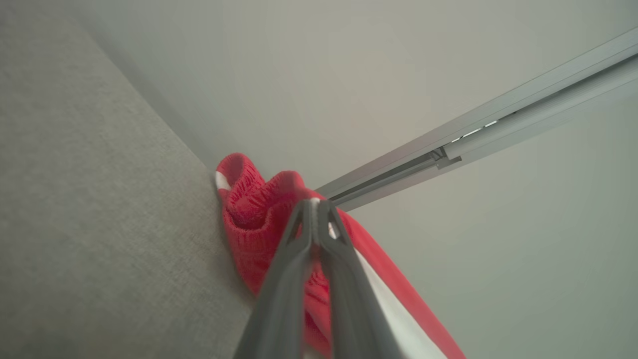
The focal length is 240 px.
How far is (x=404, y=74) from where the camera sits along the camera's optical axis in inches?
11.55

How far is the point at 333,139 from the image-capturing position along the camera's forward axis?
363 millimetres

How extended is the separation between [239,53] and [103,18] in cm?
22.7

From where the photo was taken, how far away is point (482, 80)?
0.278 meters

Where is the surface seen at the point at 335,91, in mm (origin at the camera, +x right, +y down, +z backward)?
(22, -132, -323)

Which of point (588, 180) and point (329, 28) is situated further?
point (588, 180)

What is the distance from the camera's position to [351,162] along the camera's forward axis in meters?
0.379

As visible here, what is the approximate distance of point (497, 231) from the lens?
0.387 m

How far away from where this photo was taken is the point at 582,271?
38.8 cm

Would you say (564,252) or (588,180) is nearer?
(588,180)

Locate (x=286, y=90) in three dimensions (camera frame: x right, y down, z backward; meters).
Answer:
(-0.045, -0.140, -0.337)

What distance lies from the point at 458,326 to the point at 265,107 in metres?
0.606

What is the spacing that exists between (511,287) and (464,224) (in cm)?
18.0

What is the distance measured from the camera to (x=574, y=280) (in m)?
0.402

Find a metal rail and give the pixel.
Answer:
(473, 134)

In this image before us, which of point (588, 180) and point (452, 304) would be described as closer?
point (588, 180)

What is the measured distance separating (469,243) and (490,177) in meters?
0.129

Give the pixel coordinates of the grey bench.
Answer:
(90, 209)

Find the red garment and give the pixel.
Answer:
(249, 209)

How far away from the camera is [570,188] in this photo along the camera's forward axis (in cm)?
32.3
